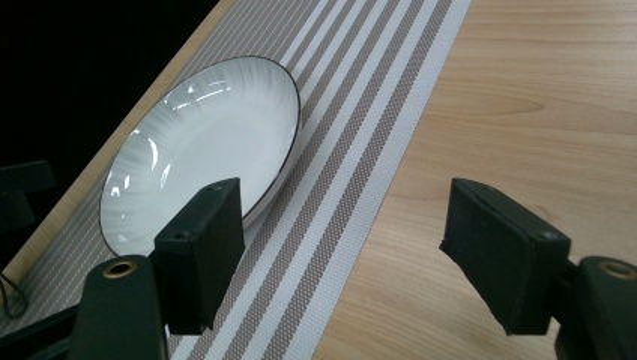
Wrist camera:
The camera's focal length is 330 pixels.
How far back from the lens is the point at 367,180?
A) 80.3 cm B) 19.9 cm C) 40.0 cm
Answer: B
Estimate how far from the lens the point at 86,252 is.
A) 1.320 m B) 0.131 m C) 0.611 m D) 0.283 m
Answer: D
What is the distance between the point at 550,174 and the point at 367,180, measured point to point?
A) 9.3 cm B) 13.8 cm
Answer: A
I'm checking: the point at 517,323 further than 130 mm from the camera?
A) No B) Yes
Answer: A
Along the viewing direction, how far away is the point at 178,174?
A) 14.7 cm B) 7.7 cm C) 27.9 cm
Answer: C
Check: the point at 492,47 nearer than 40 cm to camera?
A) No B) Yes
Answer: B
